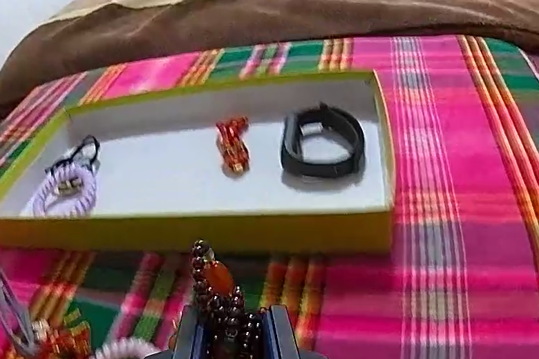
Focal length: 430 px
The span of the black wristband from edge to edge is 53 millimetres.
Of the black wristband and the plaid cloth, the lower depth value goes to the plaid cloth.
